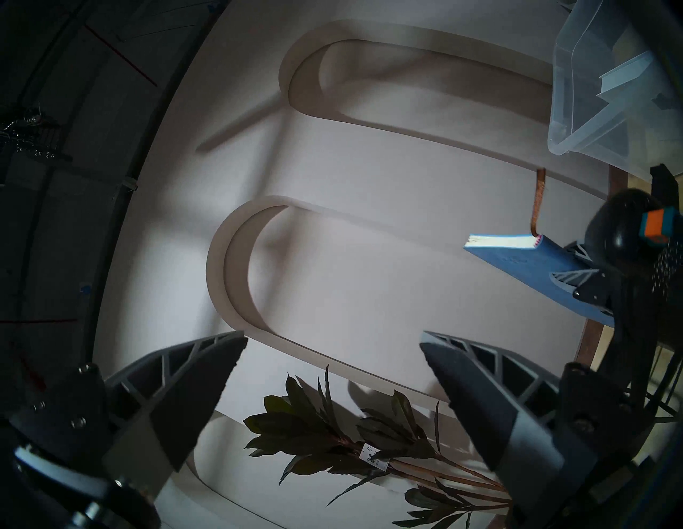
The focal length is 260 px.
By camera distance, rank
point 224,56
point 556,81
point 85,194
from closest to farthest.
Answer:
1. point 556,81
2. point 224,56
3. point 85,194

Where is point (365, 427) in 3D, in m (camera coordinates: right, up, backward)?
(0.130, -0.729, -1.093)

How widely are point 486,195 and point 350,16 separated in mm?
1470

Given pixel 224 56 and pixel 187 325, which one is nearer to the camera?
pixel 187 325

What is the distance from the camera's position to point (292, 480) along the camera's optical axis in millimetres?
1450

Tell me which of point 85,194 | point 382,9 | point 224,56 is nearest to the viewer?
point 382,9

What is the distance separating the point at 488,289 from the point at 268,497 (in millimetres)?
1908

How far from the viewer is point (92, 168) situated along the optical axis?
2.007 metres

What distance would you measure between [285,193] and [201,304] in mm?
806

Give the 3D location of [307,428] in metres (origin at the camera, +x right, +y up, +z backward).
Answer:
(-0.119, -0.682, -1.014)

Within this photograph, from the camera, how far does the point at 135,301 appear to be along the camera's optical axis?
1563 mm

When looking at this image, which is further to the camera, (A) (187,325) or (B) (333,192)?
(A) (187,325)

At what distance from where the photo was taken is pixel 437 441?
3.555 ft

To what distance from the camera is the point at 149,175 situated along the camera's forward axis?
1.629m

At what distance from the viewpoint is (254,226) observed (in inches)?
64.57

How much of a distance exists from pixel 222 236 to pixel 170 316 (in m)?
0.585

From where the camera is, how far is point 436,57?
4.978 ft

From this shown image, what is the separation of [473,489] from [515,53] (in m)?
2.396

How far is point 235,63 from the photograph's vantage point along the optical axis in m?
1.592

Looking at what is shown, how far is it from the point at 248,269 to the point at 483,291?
54.70 inches

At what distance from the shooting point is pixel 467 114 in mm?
1456

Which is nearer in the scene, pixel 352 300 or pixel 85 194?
pixel 352 300

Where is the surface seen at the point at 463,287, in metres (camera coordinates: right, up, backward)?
(0.687, -0.131, -1.374)
